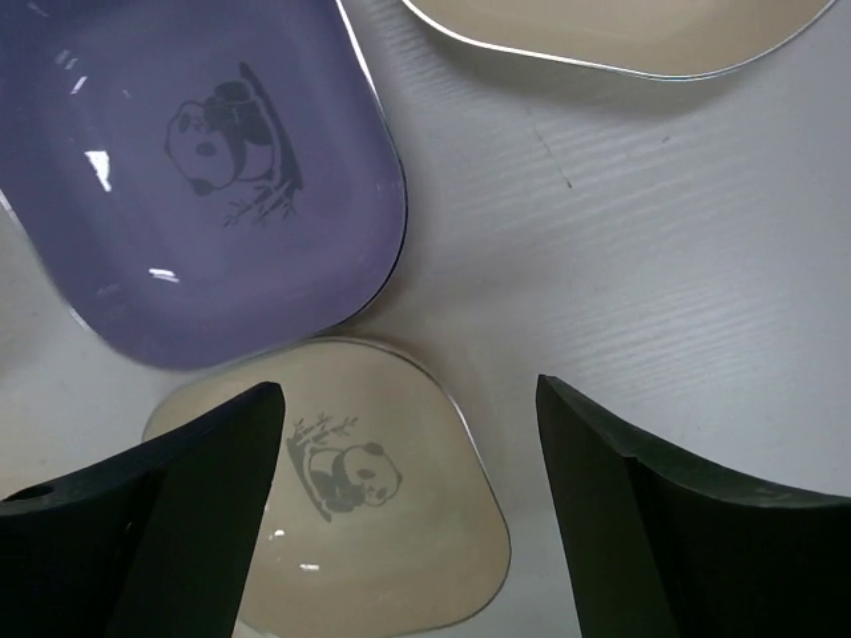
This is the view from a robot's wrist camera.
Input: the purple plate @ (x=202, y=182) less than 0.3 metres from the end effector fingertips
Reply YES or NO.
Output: YES
